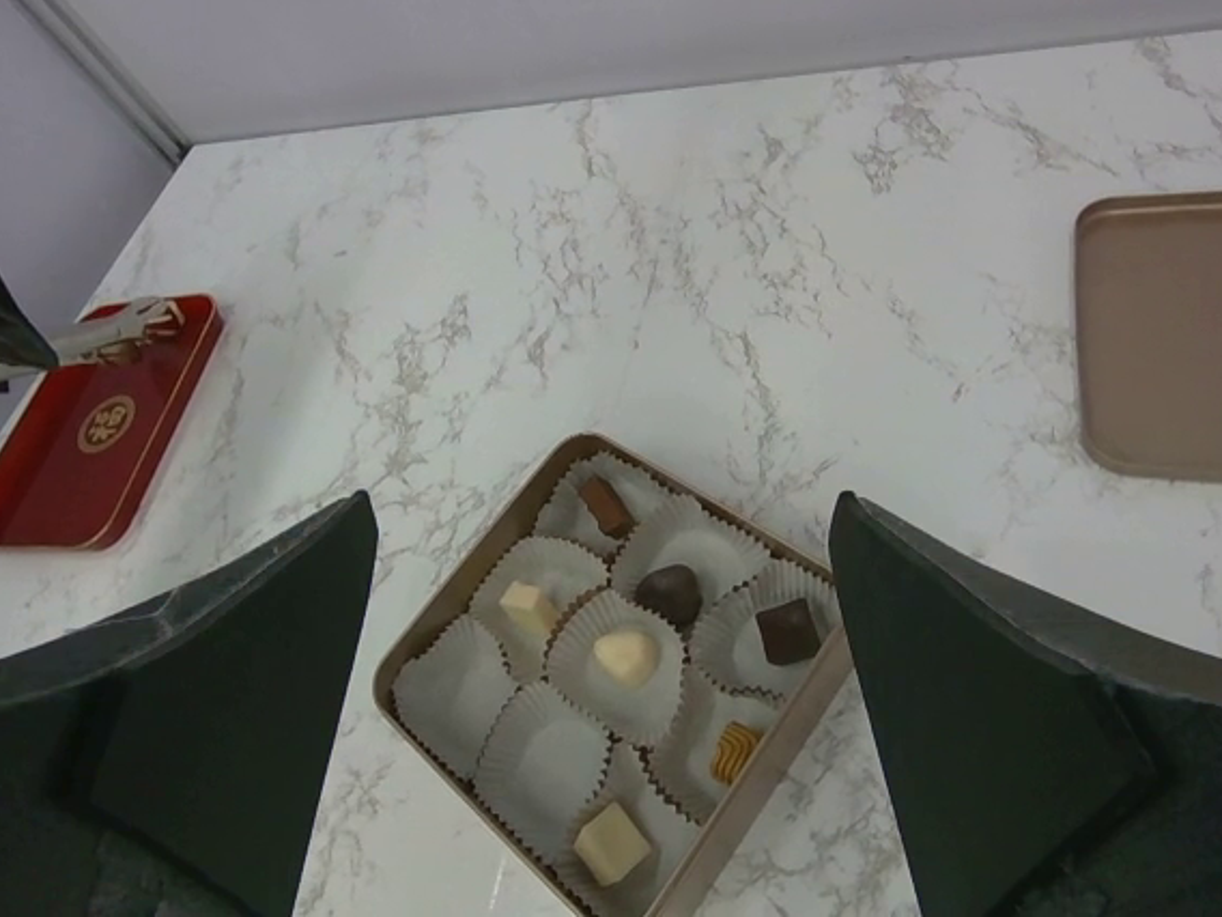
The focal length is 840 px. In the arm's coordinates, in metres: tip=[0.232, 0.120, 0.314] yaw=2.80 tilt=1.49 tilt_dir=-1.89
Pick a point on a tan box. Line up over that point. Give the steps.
Tan box: pixel (782, 743)
Where the gripper would land: (815, 813)
Offset right in the picture ≈ -0.007 m
Offset up in the picture ≈ 0.022 m
Picture right, in the arm's axes = (cos(yaw), sin(yaw)) = (cos(2.80), sin(2.80)) = (-0.942, 0.335)
Picture up, in the arm's axes = (-sin(yaw), cos(yaw)) = (-0.335, -0.942)
Move = offset right * picture right + offset up * picture up = -0.007 * (-0.942, 0.335) + 0.022 * (-0.335, -0.942) = (-0.001, -0.023) m
Target = tip + move = (0.232, 0.120) + (-0.001, -0.023) = (0.231, 0.097) m
Distance to move = sqrt((-0.001)^2 + (-0.023)^2) = 0.023 m
Lined up already (within 0.02 m)? 0.023 >= 0.02, so no
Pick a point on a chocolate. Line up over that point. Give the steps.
Chocolate: pixel (788, 627)
Where the gripper would land: (815, 813)
Offset right in the picture ≈ 0.001 m
Offset up in the picture ≈ 0.080 m
Picture right, in the arm's axes = (cos(yaw), sin(yaw)) = (cos(2.80), sin(2.80)) = (-0.942, 0.335)
Picture up, in the arm's axes = (-sin(yaw), cos(yaw)) = (-0.335, -0.942)
Move = offset right * picture right + offset up * picture up = 0.001 * (-0.942, 0.335) + 0.080 * (-0.335, -0.942) = (-0.028, -0.075) m
Target = tip + move = (0.232, 0.120) + (-0.028, -0.075) = (0.204, 0.045) m
Distance to move = sqrt((-0.028)^2 + (-0.075)^2) = 0.080 m
Lined up already (within 0.02 m)? 0.080 >= 0.02, so no
